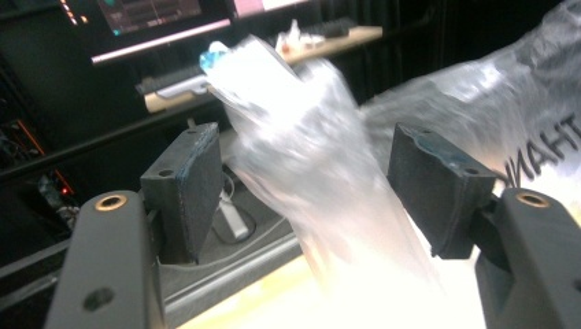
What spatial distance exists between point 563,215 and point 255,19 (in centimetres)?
151.9

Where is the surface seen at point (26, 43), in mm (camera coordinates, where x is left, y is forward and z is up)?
(1161, 1299, 536)

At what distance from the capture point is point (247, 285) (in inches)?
17.29

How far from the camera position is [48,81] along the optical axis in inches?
54.61

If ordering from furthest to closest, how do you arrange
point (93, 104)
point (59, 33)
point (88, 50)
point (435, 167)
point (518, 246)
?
1. point (93, 104)
2. point (59, 33)
3. point (88, 50)
4. point (435, 167)
5. point (518, 246)

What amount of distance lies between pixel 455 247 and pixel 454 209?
1.2 centimetres

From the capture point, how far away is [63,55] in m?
1.355

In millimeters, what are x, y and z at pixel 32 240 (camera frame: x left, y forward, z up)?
(916, 1045, -266)

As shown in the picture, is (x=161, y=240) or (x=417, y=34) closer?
(x=161, y=240)

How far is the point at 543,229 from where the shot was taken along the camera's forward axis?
0.207 ft

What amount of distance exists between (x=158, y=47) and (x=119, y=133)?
1.996 feet

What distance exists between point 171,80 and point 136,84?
422 mm

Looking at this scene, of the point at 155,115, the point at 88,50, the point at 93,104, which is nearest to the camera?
the point at 155,115

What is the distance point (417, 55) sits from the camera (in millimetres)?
1291

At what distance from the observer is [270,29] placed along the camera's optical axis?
1.443 m

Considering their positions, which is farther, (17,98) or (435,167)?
(17,98)

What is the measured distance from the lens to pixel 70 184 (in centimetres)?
156.7

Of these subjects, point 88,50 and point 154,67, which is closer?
point 88,50

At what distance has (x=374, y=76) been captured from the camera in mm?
2141

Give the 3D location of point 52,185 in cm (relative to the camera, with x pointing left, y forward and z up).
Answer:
(117.2, 145.1, -10.1)

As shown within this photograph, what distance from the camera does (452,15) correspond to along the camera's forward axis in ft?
3.893

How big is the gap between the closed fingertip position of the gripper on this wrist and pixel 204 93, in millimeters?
946

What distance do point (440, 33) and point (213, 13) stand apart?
3.188ft

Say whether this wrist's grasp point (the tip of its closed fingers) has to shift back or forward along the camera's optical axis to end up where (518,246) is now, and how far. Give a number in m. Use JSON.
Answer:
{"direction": "back", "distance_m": 0.046}

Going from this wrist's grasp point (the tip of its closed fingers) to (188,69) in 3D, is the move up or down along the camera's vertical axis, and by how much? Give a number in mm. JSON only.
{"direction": "up", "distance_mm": 406}

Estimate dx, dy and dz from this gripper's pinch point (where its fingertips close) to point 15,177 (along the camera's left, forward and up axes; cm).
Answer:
(70.5, 64.3, -3.6)

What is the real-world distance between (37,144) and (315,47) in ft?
4.630
